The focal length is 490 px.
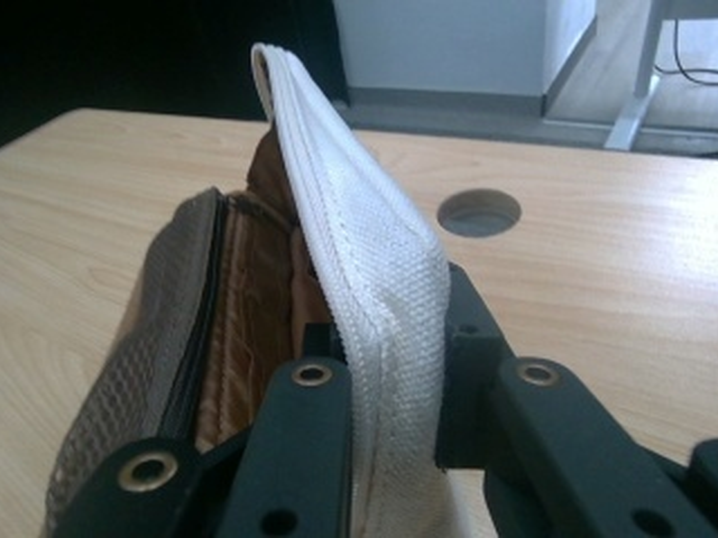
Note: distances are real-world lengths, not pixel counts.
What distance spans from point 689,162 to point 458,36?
1501 millimetres

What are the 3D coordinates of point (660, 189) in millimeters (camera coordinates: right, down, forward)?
(174, -46, 281)

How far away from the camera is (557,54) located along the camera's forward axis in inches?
64.46

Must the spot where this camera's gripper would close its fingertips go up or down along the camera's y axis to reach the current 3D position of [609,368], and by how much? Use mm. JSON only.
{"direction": "down", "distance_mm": 33}

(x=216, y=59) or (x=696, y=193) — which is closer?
(x=696, y=193)

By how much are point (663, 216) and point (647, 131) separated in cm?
147.0

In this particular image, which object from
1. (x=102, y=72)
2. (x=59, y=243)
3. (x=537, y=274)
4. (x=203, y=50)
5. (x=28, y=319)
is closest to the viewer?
(x=537, y=274)

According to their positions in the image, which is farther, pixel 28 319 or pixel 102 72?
pixel 102 72

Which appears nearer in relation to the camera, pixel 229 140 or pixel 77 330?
pixel 77 330

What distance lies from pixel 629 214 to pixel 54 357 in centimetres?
33.0

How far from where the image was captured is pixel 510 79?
1.621 meters

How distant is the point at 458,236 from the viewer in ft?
0.927

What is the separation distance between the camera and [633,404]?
18.8cm

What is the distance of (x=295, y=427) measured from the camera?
61mm

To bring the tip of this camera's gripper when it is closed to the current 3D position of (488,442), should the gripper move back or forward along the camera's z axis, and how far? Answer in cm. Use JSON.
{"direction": "back", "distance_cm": 3.4}

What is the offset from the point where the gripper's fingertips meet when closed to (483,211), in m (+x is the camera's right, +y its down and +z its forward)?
(0.069, -0.044, 0.188)

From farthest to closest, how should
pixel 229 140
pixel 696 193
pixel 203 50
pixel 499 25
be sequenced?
pixel 499 25 → pixel 203 50 → pixel 229 140 → pixel 696 193

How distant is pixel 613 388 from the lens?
0.640 feet

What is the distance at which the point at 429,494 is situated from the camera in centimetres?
8.7

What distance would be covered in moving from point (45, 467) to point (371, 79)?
185.8cm

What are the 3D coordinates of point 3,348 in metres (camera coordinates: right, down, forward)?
(-0.211, 0.047, 0.283)

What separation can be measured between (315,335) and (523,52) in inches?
67.16

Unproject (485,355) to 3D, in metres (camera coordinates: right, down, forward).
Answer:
(0.021, 0.014, 0.080)

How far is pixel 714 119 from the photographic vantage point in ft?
4.800

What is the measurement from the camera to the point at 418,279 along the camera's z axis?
0.088 m

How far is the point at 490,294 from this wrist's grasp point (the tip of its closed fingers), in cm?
14.5

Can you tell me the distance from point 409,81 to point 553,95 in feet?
1.654
